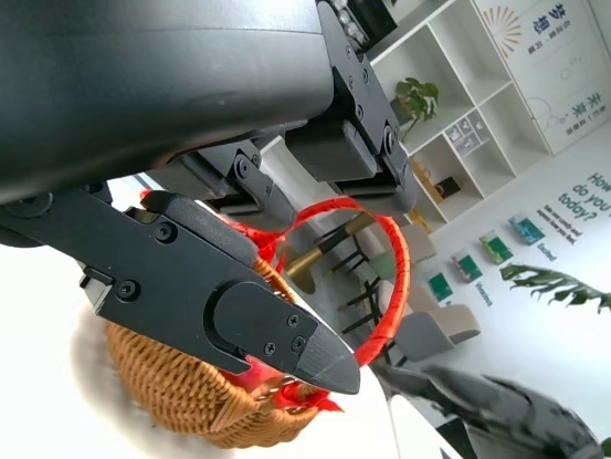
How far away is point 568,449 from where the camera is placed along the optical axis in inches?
9.06

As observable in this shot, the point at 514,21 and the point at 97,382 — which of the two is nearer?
the point at 97,382

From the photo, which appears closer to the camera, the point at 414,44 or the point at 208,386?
the point at 208,386

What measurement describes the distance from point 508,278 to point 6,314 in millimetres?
2050

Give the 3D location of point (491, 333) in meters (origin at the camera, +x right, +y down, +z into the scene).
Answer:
(1.250, 0.701, 2.887)

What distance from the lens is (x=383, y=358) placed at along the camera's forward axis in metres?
2.98

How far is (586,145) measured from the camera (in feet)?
11.05

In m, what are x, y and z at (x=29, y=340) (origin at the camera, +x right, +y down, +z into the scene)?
(-0.186, 0.075, 0.302)

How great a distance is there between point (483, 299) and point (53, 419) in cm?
319.9

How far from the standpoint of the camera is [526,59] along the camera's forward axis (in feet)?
10.44

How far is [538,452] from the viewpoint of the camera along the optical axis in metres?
0.23

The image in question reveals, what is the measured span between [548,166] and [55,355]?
12.784 ft

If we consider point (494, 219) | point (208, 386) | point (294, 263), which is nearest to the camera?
point (208, 386)

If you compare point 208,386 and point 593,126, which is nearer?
point 208,386

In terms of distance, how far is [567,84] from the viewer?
3.27m

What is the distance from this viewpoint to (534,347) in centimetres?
260.9

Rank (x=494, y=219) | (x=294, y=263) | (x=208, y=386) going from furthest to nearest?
(x=494, y=219)
(x=294, y=263)
(x=208, y=386)

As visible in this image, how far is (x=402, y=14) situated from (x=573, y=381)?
269.2cm

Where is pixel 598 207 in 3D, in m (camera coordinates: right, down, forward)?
(2.034, -0.153, 2.930)

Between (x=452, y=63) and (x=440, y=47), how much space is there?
15.8cm

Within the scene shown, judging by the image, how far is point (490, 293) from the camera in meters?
3.11

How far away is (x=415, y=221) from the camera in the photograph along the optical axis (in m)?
4.05

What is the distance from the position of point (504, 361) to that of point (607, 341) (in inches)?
23.16
